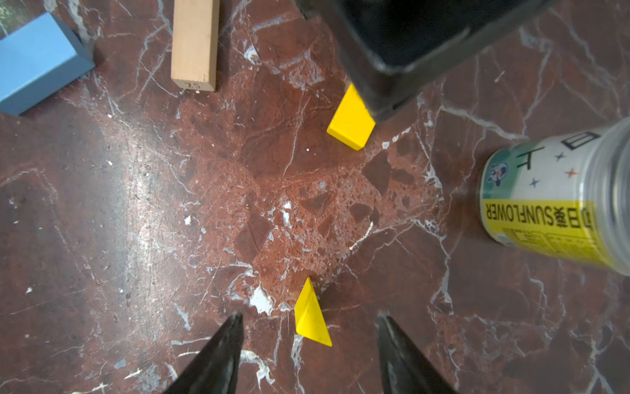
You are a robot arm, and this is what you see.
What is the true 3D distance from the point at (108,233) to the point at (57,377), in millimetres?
Best guess: 100 millimetres.

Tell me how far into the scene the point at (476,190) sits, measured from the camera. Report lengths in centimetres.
The camera is 18.4 centimetres from the point at (476,190).

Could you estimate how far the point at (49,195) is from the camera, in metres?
Maybe 0.153 metres.

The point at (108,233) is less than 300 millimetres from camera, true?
Yes.

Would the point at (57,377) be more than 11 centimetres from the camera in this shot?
Yes.

